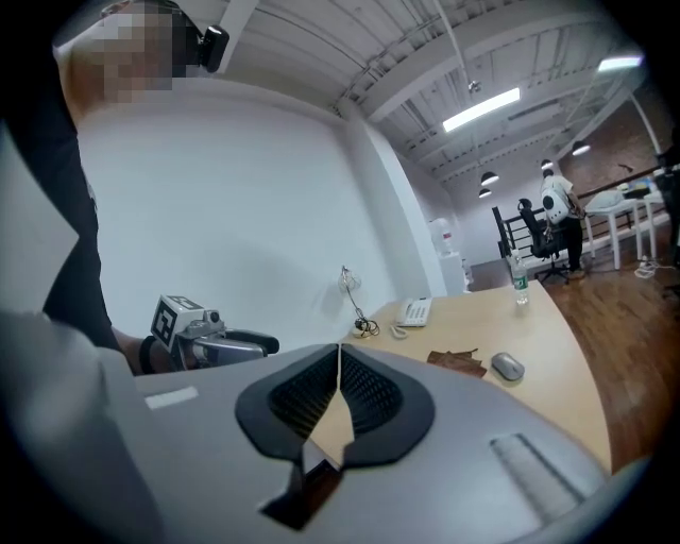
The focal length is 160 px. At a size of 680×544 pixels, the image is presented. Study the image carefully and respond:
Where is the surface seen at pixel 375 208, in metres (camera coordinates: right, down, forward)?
(0.320, -0.550, 1.425)

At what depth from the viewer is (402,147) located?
260.9cm

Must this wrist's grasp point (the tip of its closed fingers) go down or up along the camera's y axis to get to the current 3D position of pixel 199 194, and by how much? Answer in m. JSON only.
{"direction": "up", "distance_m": 0.390}

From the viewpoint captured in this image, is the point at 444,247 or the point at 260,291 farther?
the point at 444,247

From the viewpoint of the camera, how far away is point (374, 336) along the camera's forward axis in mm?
795

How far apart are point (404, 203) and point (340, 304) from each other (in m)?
1.063

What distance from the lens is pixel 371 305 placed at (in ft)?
3.695

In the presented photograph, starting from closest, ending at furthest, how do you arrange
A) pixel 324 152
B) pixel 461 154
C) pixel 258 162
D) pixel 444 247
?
1. pixel 258 162
2. pixel 324 152
3. pixel 444 247
4. pixel 461 154

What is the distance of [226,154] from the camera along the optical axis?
2.176ft

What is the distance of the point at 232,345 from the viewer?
0.165m

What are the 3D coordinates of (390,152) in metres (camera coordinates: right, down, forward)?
(0.548, -1.284, 1.518)

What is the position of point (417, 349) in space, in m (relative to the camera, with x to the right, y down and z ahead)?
(0.298, 0.320, 0.557)

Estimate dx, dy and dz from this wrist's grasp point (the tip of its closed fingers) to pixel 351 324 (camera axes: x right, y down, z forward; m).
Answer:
(0.069, 0.304, 0.865)

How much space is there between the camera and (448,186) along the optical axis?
4.296m

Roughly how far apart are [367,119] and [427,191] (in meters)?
2.502

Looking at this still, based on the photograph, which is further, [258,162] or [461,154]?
[461,154]

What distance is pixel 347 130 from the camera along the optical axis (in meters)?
1.394

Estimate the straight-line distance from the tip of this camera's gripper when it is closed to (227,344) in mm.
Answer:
155

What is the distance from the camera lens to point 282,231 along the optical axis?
812mm

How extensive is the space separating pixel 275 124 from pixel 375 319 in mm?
1587

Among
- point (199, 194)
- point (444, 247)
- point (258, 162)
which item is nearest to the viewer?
point (199, 194)

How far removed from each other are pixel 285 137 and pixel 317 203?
0.590 meters

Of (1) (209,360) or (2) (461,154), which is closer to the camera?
(1) (209,360)

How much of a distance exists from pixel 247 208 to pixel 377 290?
1.016m

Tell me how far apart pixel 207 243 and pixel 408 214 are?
1.457 metres

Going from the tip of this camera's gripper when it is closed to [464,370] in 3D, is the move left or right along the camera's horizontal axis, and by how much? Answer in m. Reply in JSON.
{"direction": "right", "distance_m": 0.358}

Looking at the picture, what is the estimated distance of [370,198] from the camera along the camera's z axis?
1428mm
